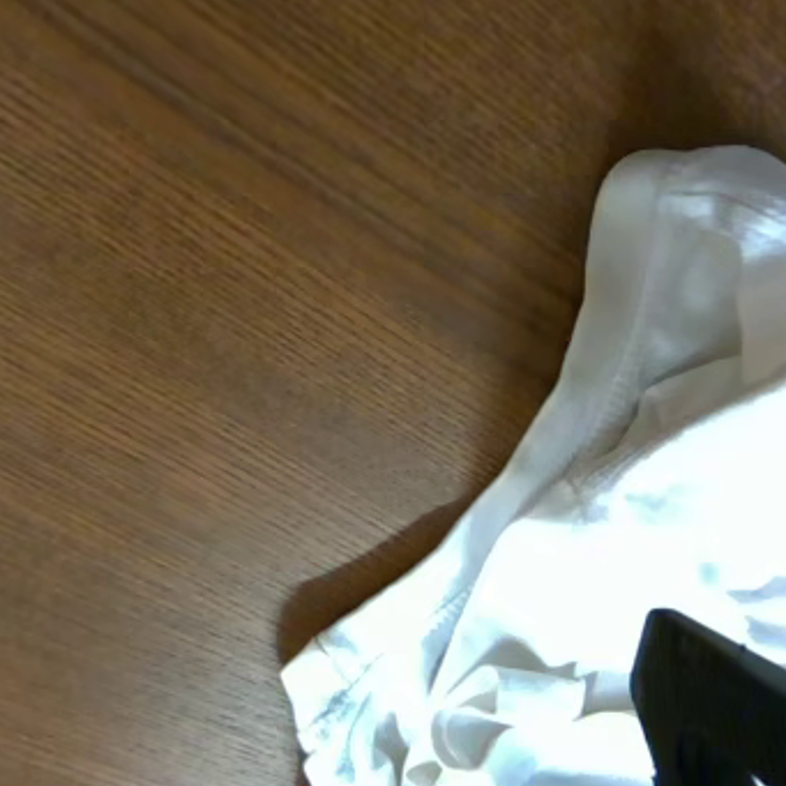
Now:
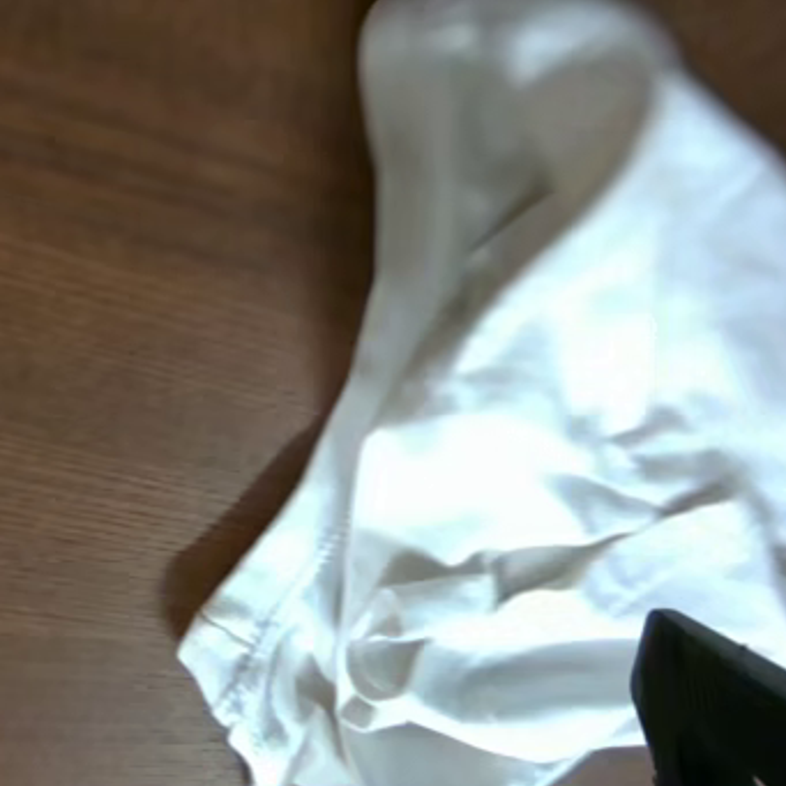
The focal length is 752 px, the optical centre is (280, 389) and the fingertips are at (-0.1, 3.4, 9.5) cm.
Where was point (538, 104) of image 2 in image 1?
[752, 280]
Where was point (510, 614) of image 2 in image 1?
[592, 728]
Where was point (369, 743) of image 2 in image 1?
out of view
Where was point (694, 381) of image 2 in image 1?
out of view
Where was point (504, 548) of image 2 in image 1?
[597, 667]
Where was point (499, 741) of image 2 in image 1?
out of view
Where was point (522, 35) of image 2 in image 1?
[756, 221]
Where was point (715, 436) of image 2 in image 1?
out of view
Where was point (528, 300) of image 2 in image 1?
[700, 443]
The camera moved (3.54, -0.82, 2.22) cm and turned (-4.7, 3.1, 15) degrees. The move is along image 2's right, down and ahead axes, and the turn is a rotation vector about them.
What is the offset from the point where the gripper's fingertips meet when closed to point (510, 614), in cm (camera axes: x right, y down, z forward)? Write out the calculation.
In image 1: (592, 728)
Lens distortion: small
Corrected for the turn = (592, 728) rotated by (4.7, -3.1, -15) degrees = (603, 569)
Shift in x = 603 − 510 = 93 px
Pixels from centre = 603 − 280 = 323 px
Depth = (focal length × move right − pixels from centre × move ahead) ÷ shift = (752 × 3.54 − 323 × 2.22) ÷ 93 = (2662.08 − 717.06) ÷ 93 = 1945.02 ÷ 93 = 20.9 cm
Right of the camera = (x − centre x) × depth ÷ focal length = (510 − 280) × 20.9 ÷ 752 = 6.4 cm
Down from the camera = (y − centre y) × depth ÷ focal length = (614 − 389) × 20.9 ÷ 752 = 6.3 cm
Offset = (right, down, depth) − fingertips = (6.4, 6.3, 20.9) − (-0.1, 3.4, 9.5) = (6.5, 2.9, 11.4) cm
Between the fingers? no
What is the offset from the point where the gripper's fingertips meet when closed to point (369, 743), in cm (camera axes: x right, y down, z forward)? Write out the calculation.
In image 1: out of view, so can't triangulate
Estimated depth ≈ 21.9 cm
Right of the camera = (x − centre x) × depth ÷ focal length = (369 − 280) × 21.9 ÷ 752 = 2.6 cm
Down from the camera = (y − centre y) × depth ÷ focal length = (743 − 389) × 21.9 ÷ 752 = 10.3 cm
Offset = (right, down, depth) − fingertips = (2.6, 10.3, 21.9) − (-0.1, 3.4, 9.5) = (2.7, 6.9, 12.4) cm
Between the fingers? no
